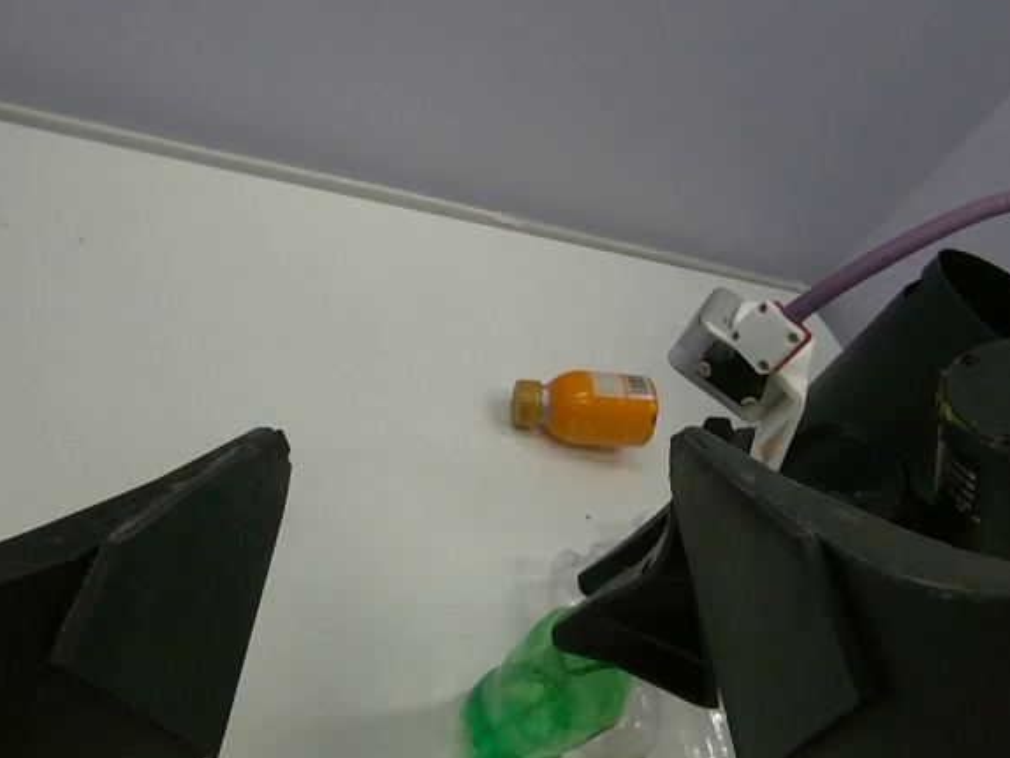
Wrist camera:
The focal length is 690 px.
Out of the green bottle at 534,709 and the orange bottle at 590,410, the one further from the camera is the orange bottle.
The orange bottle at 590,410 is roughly 6 cm across.
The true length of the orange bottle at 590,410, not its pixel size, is 12 cm.
